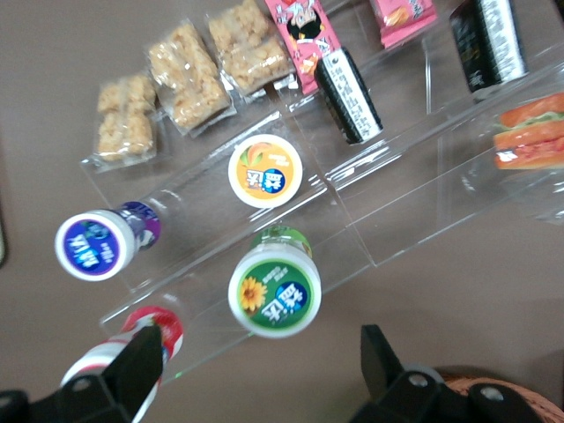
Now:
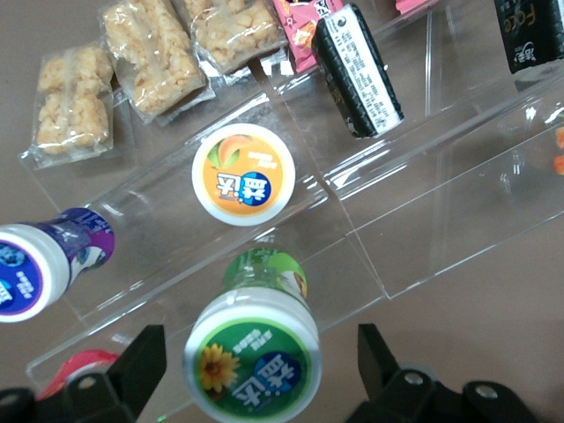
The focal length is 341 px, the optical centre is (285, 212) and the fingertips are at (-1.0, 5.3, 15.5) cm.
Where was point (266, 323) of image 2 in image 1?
[284, 262]
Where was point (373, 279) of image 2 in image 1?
[362, 250]
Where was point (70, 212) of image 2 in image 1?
[128, 204]
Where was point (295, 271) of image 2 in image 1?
[303, 242]
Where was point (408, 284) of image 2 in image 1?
[390, 254]
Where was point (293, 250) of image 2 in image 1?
[301, 231]
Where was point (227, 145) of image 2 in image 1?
[254, 150]
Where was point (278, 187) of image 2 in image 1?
[290, 179]
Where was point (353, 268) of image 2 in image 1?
[347, 242]
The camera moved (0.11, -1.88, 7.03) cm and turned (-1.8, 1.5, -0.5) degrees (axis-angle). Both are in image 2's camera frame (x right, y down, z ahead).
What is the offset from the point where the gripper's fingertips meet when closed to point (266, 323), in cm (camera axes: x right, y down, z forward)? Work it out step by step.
Same point in image 1: (284, 262)
Lens distortion: small
Without the rotation = (284, 262) rotated by (1.8, -1.5, 0.5) degrees = (275, 251)
Shift in y = 251 - 323 = -72 px
Pixels from centre = 251 - 212 = 39 px
Depth = (focal length · move down - pixels from centre · move ahead) / shift = (341 · (-1.88) - 39 · 7.03) / (-72) = (-641.08 - 274.17) / (-72) = -915.25 / (-72) = 12.7 cm
Right of the camera = (x - centre x) · depth / focal length = (266 - 285) · 12.7 / 341 = -0.7 cm
Down from the camera = (y - centre y) · depth / focal length = (323 - 212) · 12.7 / 341 = 4.1 cm
Offset = (right, down, depth) - fingertips = (-0.7, 4.1, 12.7) - (-1.0, 5.3, 15.5) = (0.3, -1.2, -2.8) cm
Is that point where the fingertips would close? maybe
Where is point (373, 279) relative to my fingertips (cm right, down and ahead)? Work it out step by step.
Same point in image 1: (362, 250)
Lens distortion: small
Without the rotation = (362, 250) rotated by (1.8, -1.5, 0.5) degrees = (352, 240)
Shift in y = 240 - 279 = -39 px
Pixels from centre = 240 - 212 = 28 px
Depth = (focal length · move down - pixels from centre · move ahead) / shift = (341 · (-1.88) - 28 · 7.03) / (-39) = (-641.08 - 196.84) / (-39) = -837.92 / (-39) = 21.5 cm
Right of the camera = (x - centre x) · depth / focal length = (373 - 285) · 21.5 / 341 = 5.5 cm
Down from the camera = (y - centre y) · depth / focal length = (279 - 212) · 21.5 / 341 = 4.2 cm
Offset = (right, down, depth) - fingertips = (5.5, 4.2, 21.5) - (-1.0, 5.3, 15.5) = (6.5, -1.1, 6.0) cm
Is that point where the fingertips would close? no
